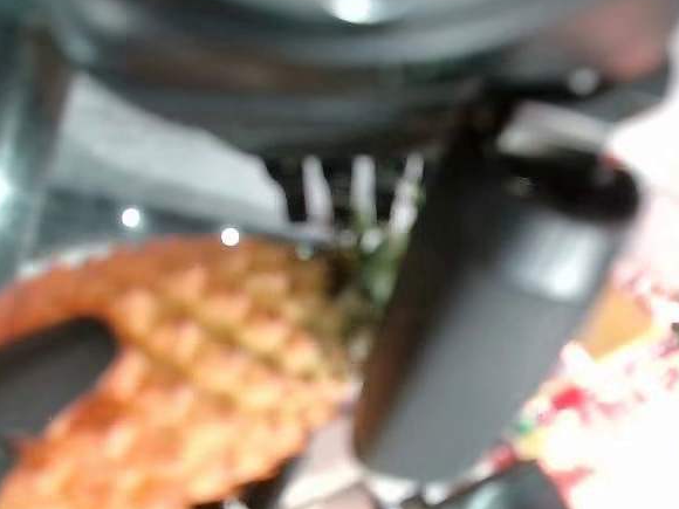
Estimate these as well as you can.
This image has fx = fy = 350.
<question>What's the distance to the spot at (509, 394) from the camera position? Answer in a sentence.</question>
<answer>It's 6.0 cm away.</answer>
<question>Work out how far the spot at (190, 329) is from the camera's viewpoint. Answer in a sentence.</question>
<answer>It's about 10.1 cm away.</answer>
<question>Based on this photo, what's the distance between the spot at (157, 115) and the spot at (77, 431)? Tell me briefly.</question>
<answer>roughly 8.0 cm</answer>
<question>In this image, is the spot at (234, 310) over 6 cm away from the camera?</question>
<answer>yes</answer>
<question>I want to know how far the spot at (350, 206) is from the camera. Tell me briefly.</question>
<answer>14.8 cm, roughly.</answer>
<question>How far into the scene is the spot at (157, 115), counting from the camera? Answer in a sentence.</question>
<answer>Its depth is about 6.3 cm.</answer>
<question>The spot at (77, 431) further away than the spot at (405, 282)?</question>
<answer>yes</answer>
